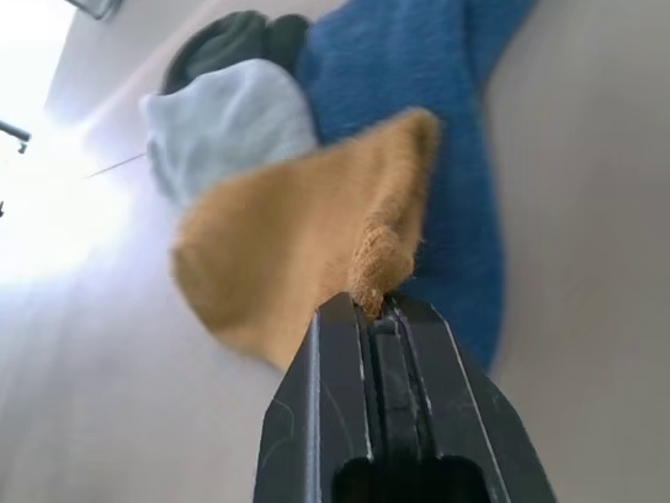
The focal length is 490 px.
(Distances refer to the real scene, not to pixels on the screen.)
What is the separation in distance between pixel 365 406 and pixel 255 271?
0.12m

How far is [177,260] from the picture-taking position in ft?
0.57

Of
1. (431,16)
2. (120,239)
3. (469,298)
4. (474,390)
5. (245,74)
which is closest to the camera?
(474,390)

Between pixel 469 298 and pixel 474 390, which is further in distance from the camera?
pixel 469 298

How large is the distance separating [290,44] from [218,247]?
12.1cm

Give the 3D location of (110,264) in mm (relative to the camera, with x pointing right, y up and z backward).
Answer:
(-169, -10, -360)

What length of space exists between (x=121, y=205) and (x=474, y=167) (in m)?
0.31

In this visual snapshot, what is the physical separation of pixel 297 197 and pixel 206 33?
0.16m

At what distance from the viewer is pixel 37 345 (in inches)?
16.27

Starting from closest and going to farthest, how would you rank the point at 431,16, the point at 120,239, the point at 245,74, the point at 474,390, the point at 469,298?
the point at 474,390 < the point at 469,298 < the point at 431,16 < the point at 245,74 < the point at 120,239

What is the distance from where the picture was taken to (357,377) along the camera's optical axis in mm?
64

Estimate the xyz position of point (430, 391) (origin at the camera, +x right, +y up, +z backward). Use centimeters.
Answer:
(1.2, -1.8, -6.3)

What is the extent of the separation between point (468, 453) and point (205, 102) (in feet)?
0.72

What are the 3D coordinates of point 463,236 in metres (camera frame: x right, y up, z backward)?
(0.040, 0.005, -0.152)

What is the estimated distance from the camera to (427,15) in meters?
0.18

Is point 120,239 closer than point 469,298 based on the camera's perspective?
No

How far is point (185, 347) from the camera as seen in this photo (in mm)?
260

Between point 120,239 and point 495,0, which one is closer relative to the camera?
point 495,0

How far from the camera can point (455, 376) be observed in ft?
0.22

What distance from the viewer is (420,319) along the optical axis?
0.08 m

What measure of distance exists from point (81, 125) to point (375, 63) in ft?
1.48

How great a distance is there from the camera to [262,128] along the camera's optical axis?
0.21 metres

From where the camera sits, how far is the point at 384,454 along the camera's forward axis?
0.190 feet
